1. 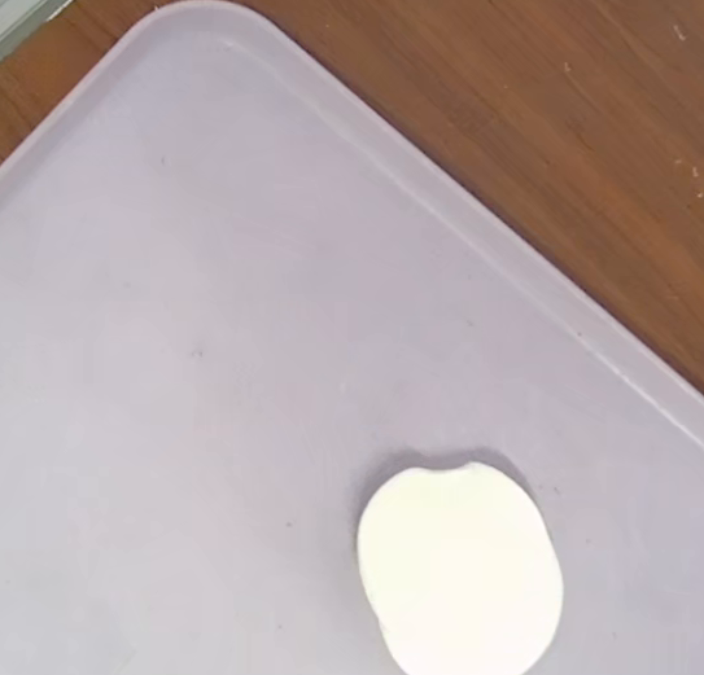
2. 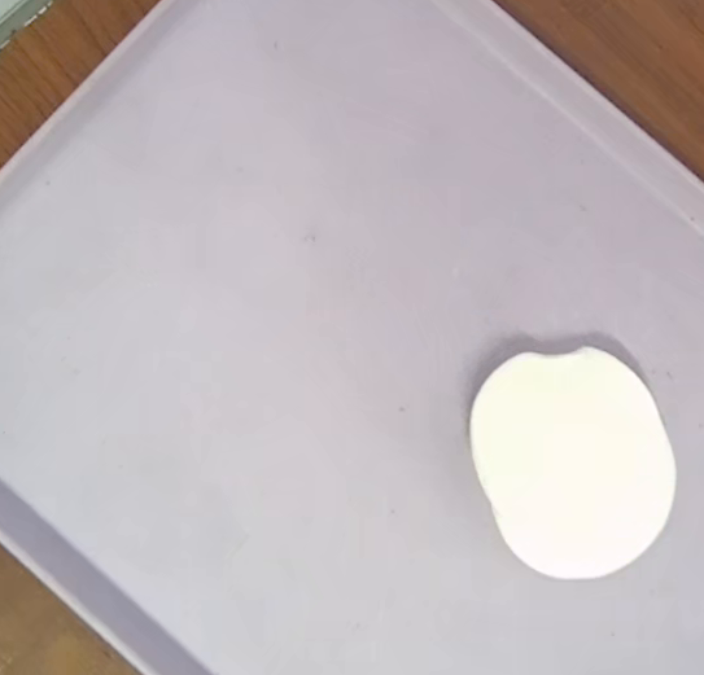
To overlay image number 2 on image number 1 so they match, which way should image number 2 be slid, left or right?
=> Left.
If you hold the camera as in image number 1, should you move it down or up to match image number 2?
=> Down.
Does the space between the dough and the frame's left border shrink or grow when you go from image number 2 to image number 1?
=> Shrink.
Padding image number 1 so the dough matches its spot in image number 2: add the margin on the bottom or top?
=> Bottom.
